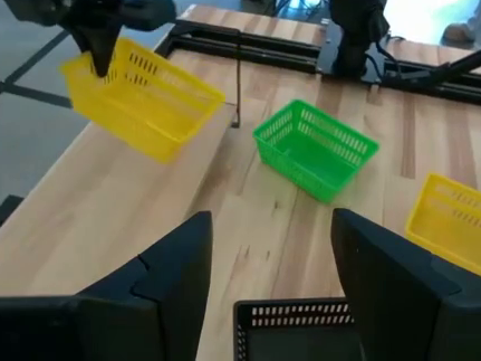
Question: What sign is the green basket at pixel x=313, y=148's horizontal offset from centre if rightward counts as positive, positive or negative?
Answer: positive

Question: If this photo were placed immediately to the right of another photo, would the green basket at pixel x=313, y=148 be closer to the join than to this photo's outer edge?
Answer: no

